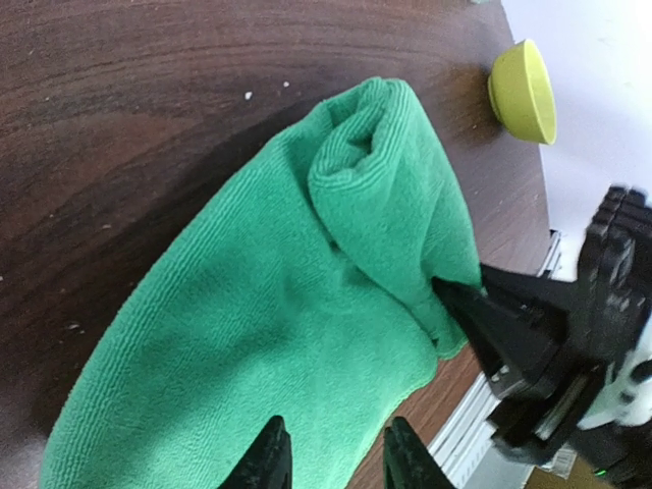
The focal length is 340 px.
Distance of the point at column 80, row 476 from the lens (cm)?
7.3 centimeters

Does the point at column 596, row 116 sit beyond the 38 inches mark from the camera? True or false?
false

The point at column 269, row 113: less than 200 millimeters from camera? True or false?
true

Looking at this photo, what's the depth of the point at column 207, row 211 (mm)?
106 millimeters

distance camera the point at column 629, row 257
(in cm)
6.2 centimeters

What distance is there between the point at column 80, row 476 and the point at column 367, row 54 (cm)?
23.8 centimeters

